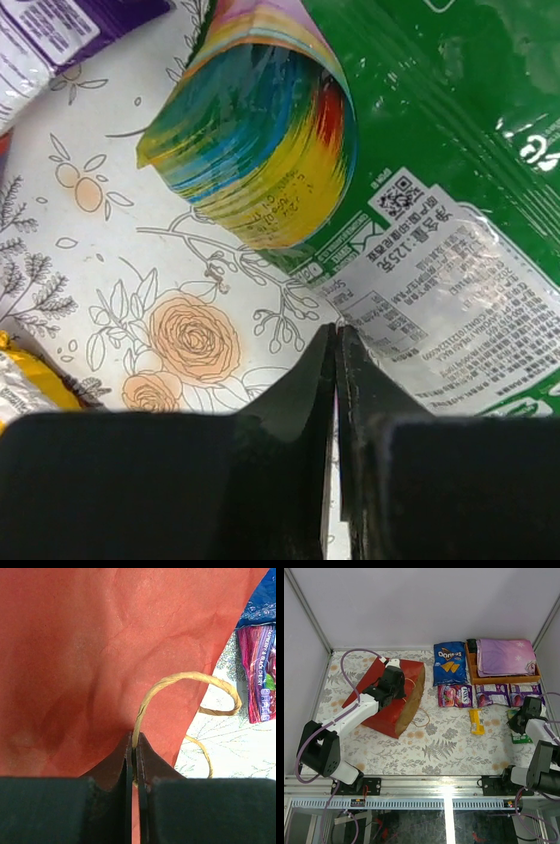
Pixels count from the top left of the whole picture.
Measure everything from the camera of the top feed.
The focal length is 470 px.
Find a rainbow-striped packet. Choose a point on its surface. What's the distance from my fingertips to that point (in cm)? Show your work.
Where the fingertips would meet: pixel (337, 337), depth ≈ 14.9 cm
Rainbow-striped packet: pixel (262, 142), depth ≈ 10.6 cm
Forward = object depth − fingertip depth = 10.6 − 14.9 = -4.3 cm
Right of the fingertips ≈ -1.7 cm
Down from the fingertips ≈ -5.0 cm
Straight-line distance = √(forward² + right² + down²) = √((-4.3)² + (-1.7)² + (-5.0)²) = 6.8 cm
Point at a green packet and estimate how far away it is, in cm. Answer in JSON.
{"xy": [526, 166], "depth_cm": 10.2}
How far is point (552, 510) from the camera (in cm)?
3.0
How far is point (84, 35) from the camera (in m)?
0.126
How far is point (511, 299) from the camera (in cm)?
11.9
